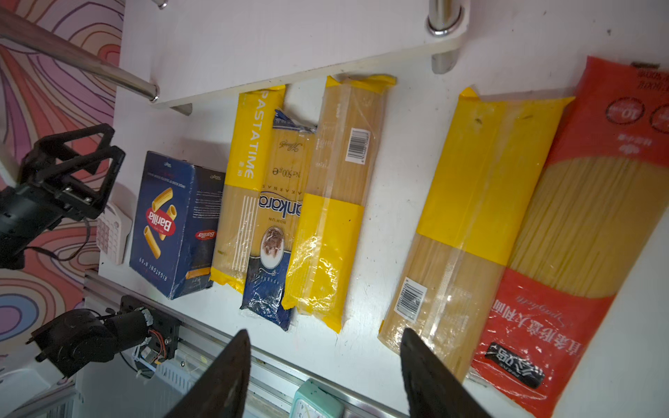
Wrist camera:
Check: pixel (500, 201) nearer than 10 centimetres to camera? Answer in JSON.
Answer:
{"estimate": false}
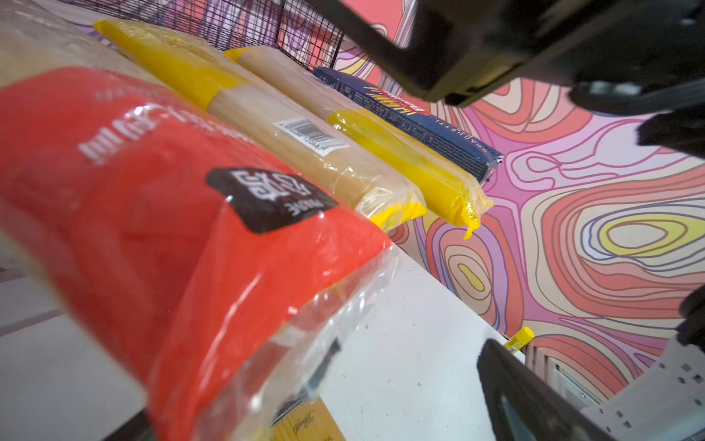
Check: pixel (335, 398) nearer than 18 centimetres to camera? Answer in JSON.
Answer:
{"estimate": false}
